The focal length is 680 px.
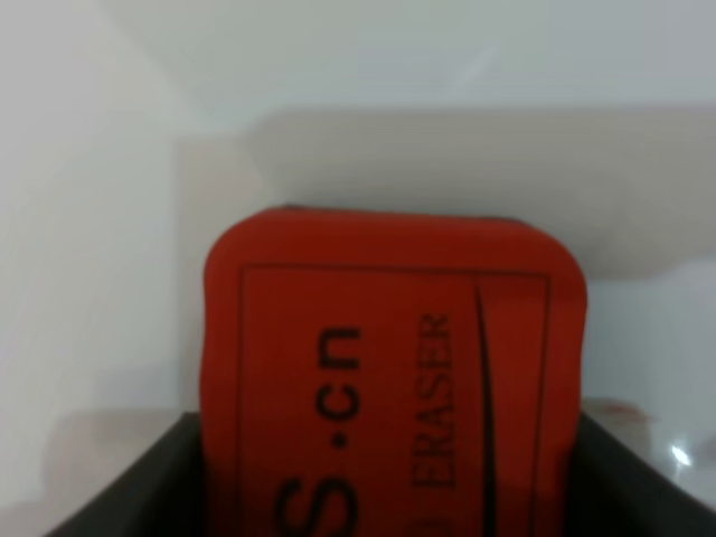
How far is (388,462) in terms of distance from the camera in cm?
10.0

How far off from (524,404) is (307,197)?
53mm

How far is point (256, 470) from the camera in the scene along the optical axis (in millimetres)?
100

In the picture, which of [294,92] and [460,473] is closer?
[460,473]

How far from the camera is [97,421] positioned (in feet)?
0.436

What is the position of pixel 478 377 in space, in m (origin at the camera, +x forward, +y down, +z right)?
(0.099, 0.016, 0.017)

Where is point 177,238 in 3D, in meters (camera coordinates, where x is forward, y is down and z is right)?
(0.126, -0.006, -0.034)

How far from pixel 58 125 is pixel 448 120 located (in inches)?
2.73

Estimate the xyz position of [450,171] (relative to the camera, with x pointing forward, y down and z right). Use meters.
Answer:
(0.123, -0.018, 0.016)

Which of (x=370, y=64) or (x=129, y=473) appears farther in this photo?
(x=370, y=64)

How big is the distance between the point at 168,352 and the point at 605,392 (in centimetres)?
8.3

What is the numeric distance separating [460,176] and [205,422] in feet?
0.200

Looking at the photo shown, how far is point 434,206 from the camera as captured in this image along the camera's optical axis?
0.125 metres

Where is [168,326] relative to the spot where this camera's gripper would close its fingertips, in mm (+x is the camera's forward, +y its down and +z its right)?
(9, -19, -39)

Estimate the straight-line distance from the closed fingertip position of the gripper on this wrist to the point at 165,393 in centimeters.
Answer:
4.2

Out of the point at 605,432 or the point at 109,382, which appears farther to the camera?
the point at 109,382

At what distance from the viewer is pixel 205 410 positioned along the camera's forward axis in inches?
3.93

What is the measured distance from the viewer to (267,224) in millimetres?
99

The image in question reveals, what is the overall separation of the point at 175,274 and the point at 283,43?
0.046 m

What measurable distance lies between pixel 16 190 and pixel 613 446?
110mm

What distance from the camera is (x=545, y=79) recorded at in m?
0.120

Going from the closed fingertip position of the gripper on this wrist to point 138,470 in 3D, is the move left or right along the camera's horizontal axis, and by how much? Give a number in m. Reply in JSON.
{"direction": "left", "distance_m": 0.033}

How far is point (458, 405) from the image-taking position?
0.099m

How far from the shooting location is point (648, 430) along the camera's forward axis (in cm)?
13.0
